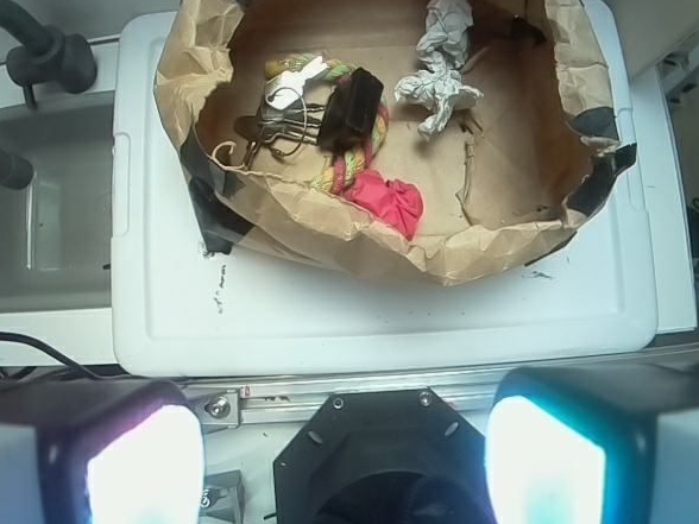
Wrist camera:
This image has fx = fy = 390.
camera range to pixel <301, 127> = 0.294 meters
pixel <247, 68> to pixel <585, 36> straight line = 0.234 meters
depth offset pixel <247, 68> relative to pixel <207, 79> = 0.098 meters
